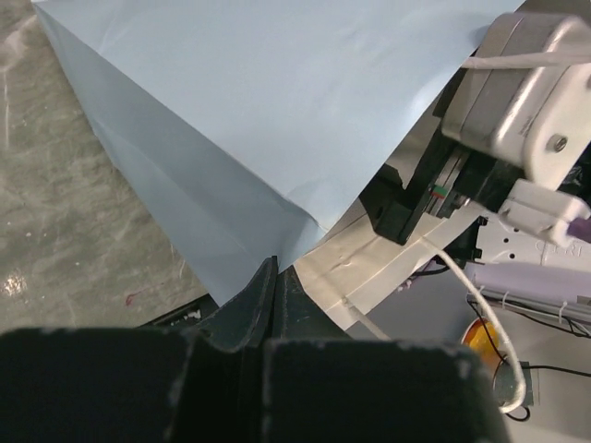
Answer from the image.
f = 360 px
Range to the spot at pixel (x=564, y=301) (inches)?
The depth is 29.1 inches.
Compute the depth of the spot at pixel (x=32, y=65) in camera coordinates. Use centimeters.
Its depth is about 28.4 centimeters.
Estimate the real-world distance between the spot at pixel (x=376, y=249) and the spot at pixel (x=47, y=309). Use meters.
About 0.280 meters, straight-line.
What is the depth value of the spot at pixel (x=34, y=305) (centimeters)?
30.0 centimeters or so.
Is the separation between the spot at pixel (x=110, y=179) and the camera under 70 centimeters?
yes
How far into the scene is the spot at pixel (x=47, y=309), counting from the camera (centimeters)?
Roughly 30.7 centimeters.
